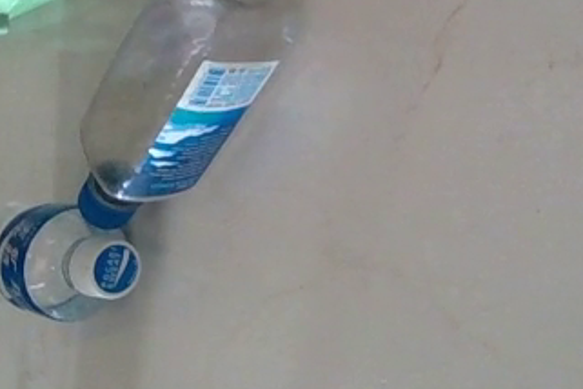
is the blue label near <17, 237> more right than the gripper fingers Nope.
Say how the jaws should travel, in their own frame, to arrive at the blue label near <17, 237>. 16.3 cm left, then 17.1 cm down, then 23.9 cm forward.
